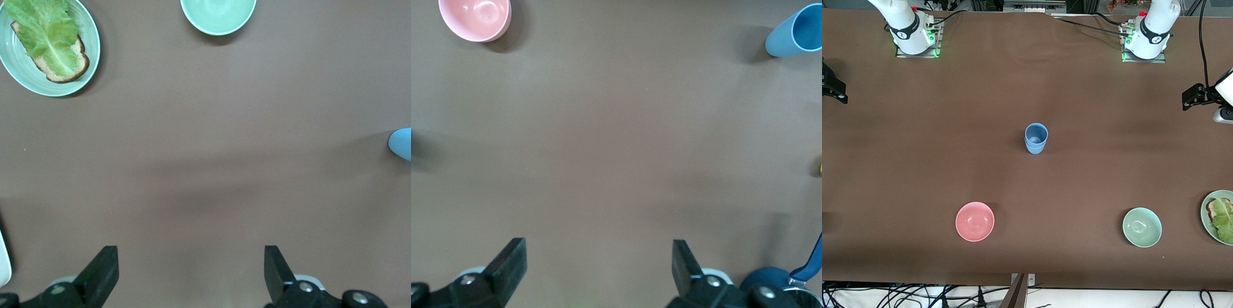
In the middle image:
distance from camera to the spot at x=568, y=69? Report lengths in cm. 54.8
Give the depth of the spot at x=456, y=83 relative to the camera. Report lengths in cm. 55.7
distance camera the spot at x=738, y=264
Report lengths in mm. 633
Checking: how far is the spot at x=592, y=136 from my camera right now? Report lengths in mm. 576
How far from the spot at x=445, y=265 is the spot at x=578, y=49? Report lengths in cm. 64.7
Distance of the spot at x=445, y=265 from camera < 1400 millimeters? yes
